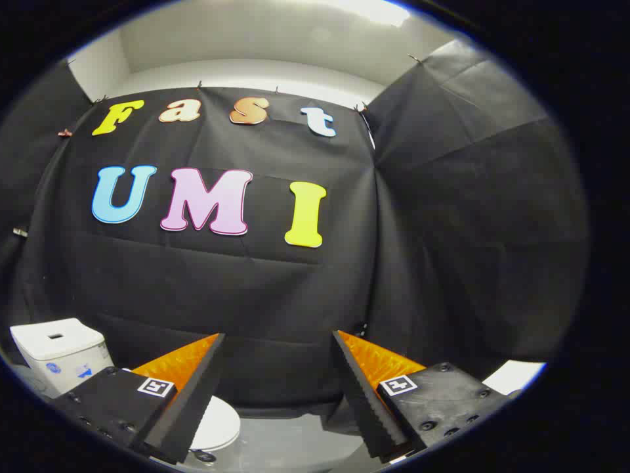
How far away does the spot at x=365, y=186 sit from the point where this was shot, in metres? 1.114m
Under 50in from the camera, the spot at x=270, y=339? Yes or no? yes
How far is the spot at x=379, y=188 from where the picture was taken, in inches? 44.0in
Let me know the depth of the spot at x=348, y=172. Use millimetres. 1118mm
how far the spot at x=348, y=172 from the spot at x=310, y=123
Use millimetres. 449mm
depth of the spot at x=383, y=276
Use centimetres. 95.6cm
